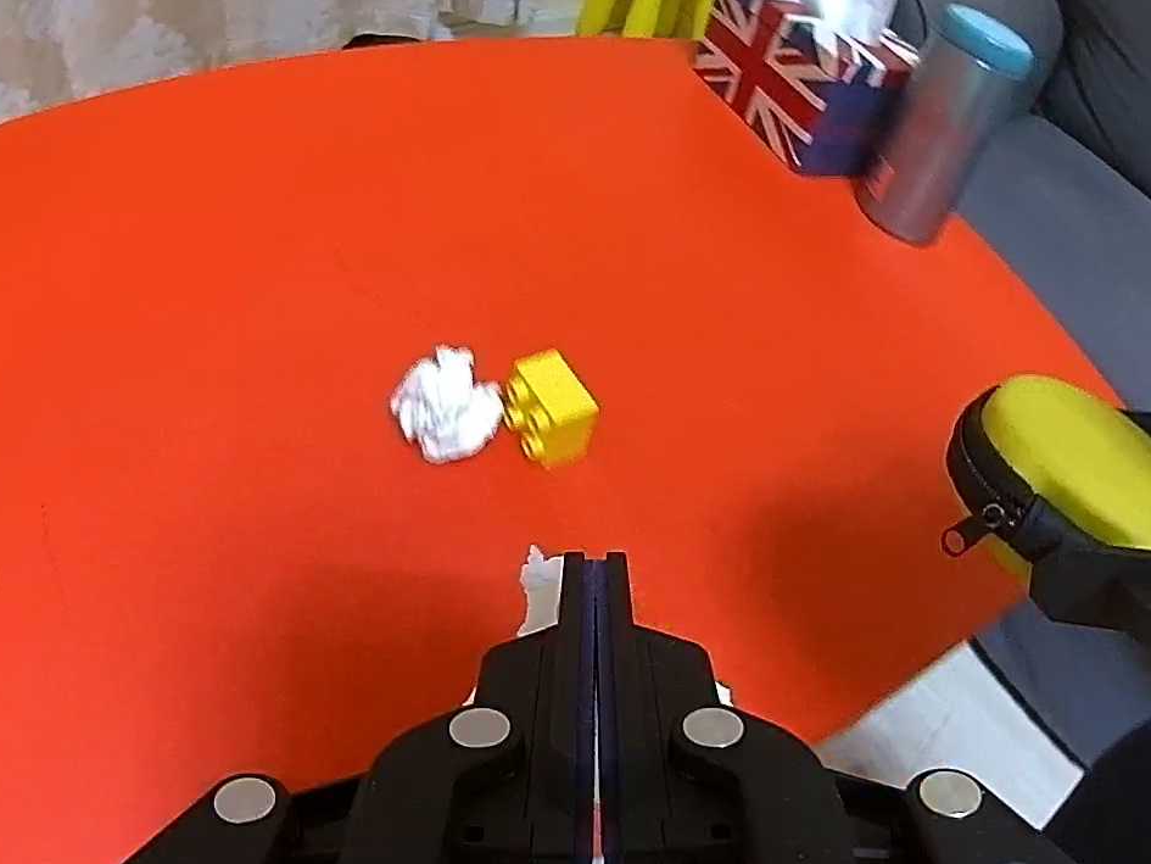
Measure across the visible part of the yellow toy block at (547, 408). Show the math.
Real size ~ 4.7 cm
Edges: (516, 362), (580, 457)
Apparent size = sqrt((580 - 516)**2 + (457 - 362)**2) = 115 px
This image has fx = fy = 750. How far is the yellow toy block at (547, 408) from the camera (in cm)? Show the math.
Depth = focal length * real size / apparent size = 750 * 4.7 / 115 = 30.7 cm
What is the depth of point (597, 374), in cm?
34.1
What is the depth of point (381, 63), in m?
0.498
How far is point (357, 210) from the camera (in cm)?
38.4
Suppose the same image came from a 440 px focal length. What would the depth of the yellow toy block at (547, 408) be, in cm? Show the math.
Depth = focal length * real size / apparent size = 440 * 4.7 / 115 = 18.0 cm
